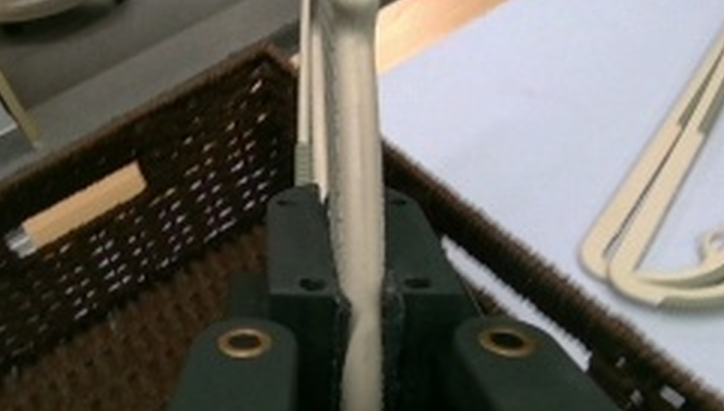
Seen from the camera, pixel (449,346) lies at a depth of 3 in.
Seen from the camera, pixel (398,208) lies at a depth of 4 in.
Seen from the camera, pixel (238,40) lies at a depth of 64 in.
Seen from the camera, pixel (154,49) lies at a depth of 64 in.
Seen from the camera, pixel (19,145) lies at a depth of 55 in.
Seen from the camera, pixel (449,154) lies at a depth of 18 in.
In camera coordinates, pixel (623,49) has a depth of 20 in.
